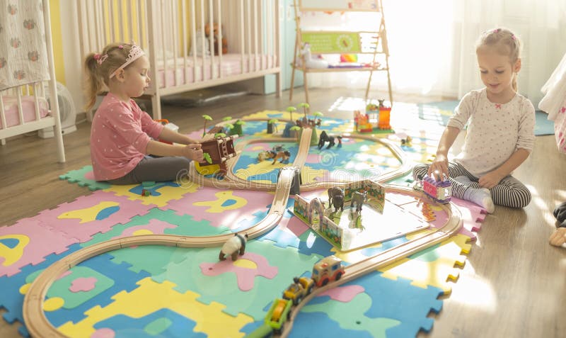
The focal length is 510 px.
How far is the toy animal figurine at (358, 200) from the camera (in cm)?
162.8
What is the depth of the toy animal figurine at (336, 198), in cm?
163.3
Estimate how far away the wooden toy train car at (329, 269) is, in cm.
123.7
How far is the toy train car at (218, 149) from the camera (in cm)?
200.6
